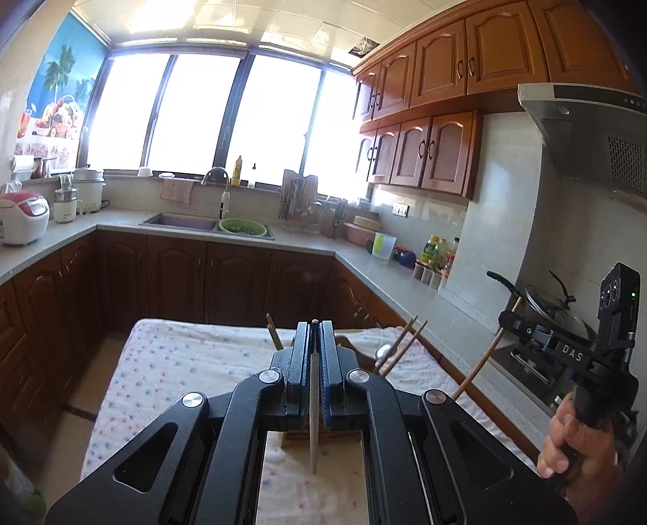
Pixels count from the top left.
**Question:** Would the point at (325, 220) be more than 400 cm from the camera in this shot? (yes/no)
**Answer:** no

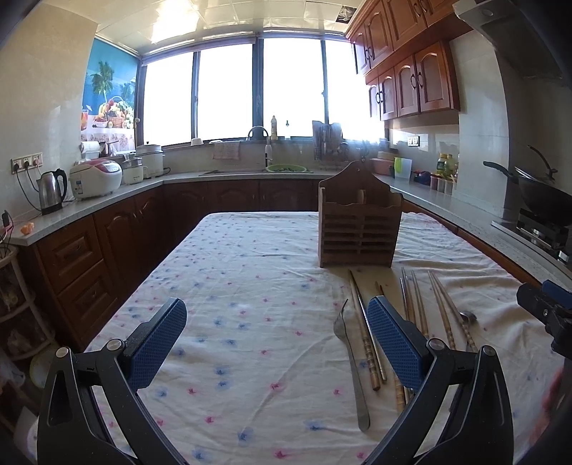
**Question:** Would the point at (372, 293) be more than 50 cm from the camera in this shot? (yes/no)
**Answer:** no

